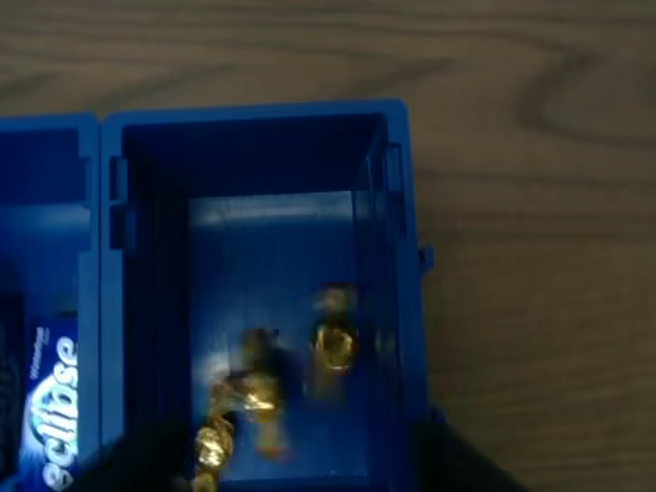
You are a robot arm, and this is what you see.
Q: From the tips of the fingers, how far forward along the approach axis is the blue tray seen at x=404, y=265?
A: about 5.8 cm
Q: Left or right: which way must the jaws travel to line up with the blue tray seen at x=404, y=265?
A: right
